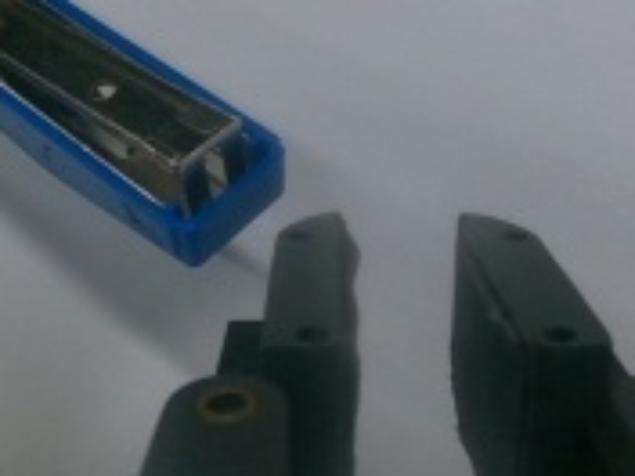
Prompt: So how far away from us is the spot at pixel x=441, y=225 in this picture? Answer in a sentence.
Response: In this image, the depth of the spot at pixel x=441, y=225 is roughly 0.165 m.

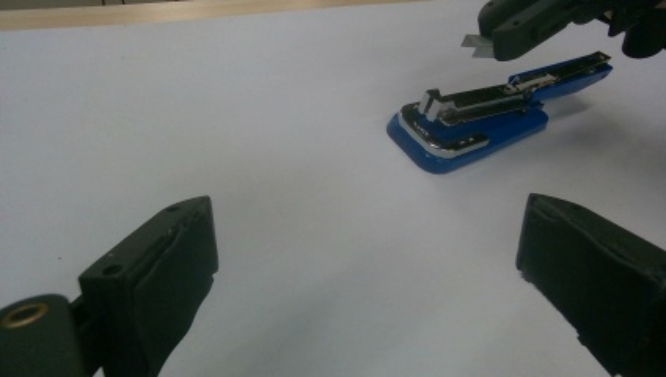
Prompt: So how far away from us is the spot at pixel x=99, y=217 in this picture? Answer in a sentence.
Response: In this image, the depth of the spot at pixel x=99, y=217 is roughly 0.167 m.

